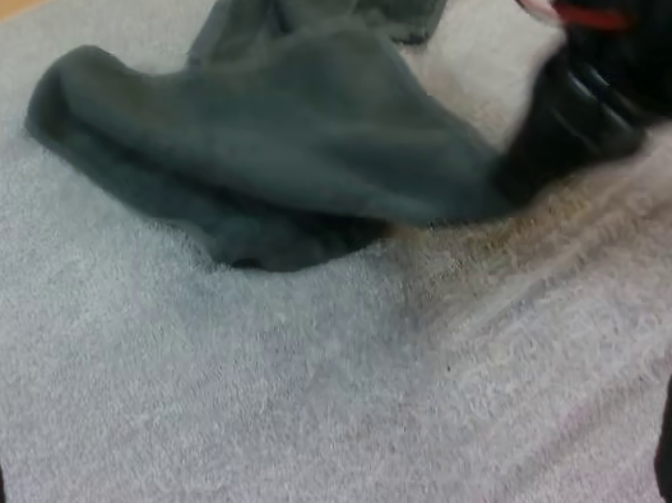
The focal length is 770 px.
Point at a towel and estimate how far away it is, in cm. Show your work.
Location: (296, 140)
Opposite edges: (46, 145), (397, 52)
Size in pixels = √((397 - 46)² + (145 - 52)²) = 363 px
Physical size ≈ 23.6 cm
Distance = focal length · physical size / size in pixels = 770 · 23.6 / 363 = 50.1 cm
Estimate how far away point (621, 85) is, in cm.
28.2
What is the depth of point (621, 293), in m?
0.456
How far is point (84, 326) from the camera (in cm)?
44.5
